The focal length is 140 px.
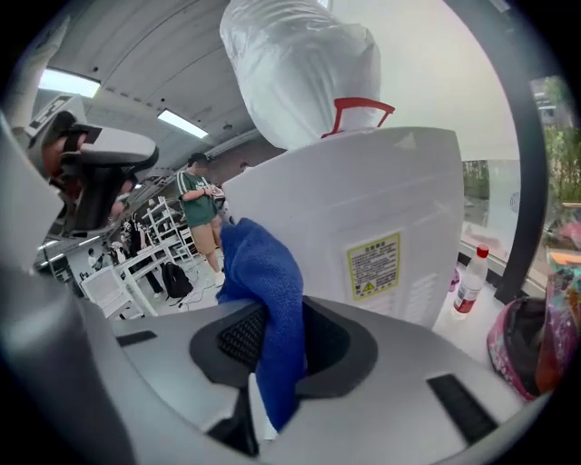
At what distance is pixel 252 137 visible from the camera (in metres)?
3.150

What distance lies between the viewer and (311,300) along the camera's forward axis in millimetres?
93

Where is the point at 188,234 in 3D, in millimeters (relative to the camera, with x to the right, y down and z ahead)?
(-2929, 114, 3435)

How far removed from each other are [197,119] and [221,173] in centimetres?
160.6

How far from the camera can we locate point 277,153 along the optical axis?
328.7cm

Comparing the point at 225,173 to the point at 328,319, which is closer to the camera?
the point at 328,319

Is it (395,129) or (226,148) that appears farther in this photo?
(226,148)

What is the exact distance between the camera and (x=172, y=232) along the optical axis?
361.0cm

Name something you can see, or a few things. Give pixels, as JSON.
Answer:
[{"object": "red-capped bottle", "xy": [469, 282]}, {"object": "yellow label", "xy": [381, 242]}]

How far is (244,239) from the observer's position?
10.9 centimetres

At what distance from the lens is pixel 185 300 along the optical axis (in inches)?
63.20

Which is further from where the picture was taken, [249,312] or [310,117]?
[310,117]

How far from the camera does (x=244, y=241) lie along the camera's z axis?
0.107m

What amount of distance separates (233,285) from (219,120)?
369.8cm

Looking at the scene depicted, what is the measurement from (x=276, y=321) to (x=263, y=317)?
0.010 meters

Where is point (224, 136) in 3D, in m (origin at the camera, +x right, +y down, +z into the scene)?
(-1.789, -2.580, 3.124)

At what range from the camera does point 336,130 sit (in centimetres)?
15.0

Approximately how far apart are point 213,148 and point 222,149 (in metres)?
0.253
